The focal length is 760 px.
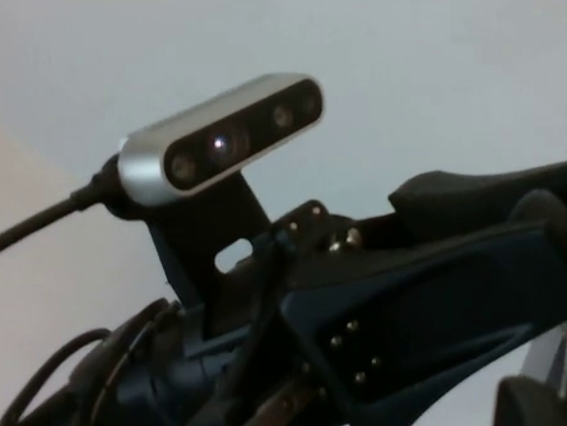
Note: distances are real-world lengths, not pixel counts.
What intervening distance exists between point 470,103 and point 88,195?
534 mm

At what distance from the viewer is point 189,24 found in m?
0.748

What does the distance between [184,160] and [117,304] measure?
0.804 m

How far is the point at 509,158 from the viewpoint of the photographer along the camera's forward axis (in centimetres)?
75.5

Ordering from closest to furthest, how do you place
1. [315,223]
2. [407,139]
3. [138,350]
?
[315,223] → [138,350] → [407,139]

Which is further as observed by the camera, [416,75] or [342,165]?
[342,165]

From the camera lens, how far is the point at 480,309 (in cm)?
19.2

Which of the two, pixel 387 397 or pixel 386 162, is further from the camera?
pixel 386 162

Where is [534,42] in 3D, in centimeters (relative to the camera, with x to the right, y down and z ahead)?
(20.4, -13.8, 62.9)

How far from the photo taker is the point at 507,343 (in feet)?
0.630

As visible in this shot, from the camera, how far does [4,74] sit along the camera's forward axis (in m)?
0.921

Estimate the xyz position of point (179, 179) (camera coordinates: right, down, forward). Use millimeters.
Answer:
(-34, -11, 252)

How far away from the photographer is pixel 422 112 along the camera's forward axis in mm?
744

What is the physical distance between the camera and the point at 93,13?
2.619ft

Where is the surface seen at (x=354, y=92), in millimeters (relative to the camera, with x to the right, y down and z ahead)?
(69, -117, 747)

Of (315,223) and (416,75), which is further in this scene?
(416,75)

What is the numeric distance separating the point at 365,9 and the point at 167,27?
204 mm

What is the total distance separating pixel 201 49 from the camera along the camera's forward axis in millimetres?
765

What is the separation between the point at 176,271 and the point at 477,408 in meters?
0.647

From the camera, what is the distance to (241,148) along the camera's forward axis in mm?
270

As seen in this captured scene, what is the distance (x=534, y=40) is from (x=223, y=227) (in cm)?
43.3

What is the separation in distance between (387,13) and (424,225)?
468 mm

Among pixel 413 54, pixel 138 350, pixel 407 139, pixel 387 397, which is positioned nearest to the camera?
pixel 387 397
